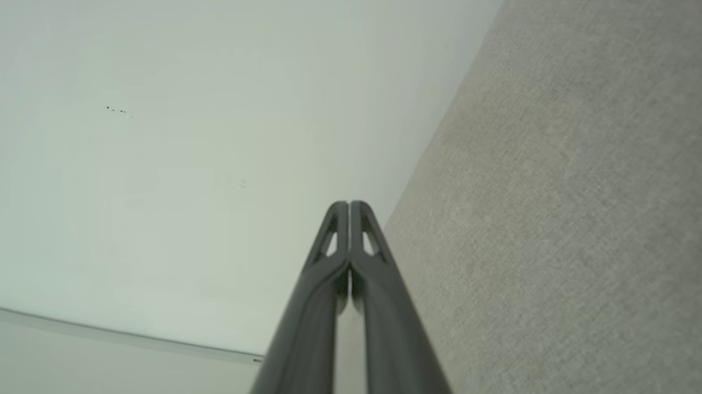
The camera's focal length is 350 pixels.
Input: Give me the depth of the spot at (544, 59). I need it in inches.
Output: 9.5 inches
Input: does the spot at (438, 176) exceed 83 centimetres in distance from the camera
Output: No
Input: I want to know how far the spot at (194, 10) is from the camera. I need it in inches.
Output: 20.7 inches
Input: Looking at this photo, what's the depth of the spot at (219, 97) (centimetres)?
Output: 60.3 centimetres
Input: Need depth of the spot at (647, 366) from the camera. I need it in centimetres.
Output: 13.5 centimetres
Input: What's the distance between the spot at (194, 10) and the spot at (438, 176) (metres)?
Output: 0.461 metres
